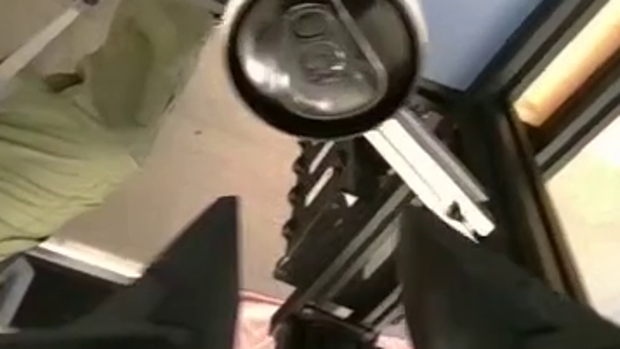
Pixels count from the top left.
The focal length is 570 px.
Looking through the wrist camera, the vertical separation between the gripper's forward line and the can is 0.033 metres up.
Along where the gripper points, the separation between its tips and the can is 0.052 metres.
